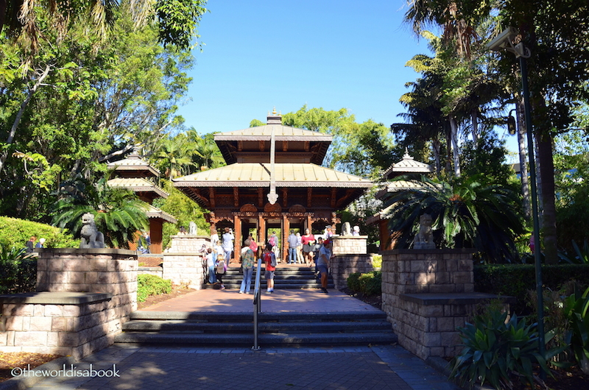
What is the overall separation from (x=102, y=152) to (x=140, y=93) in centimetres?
485

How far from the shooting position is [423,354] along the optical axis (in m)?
6.97

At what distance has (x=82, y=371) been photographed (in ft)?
20.9

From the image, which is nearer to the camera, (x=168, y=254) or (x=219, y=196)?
(x=168, y=254)

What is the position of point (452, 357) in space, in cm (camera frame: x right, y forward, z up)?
(252, 686, -259)

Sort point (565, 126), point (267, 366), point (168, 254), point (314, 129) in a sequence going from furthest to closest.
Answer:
point (314, 129), point (168, 254), point (565, 126), point (267, 366)

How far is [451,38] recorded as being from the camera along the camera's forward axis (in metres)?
12.1

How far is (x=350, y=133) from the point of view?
4350 centimetres

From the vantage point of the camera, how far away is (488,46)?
677 cm

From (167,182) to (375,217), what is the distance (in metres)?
21.1

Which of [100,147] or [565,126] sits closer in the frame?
[565,126]

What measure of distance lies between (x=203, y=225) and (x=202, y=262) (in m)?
23.3

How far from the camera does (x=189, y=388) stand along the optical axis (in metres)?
5.54

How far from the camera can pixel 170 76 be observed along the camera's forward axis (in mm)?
32375

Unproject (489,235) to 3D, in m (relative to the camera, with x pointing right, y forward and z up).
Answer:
(4.69, 10.33, -0.97)

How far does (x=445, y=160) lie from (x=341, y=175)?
71.0 feet

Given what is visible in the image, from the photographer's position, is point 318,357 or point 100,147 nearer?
point 318,357

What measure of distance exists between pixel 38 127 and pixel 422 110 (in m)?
29.5

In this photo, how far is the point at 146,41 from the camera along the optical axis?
95.5 feet

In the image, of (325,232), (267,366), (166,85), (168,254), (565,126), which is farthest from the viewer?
(166,85)

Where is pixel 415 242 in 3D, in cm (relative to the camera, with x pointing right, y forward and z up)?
(244, 866, -96)

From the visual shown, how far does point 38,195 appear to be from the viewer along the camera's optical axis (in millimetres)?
24875

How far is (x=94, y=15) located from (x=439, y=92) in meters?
30.7
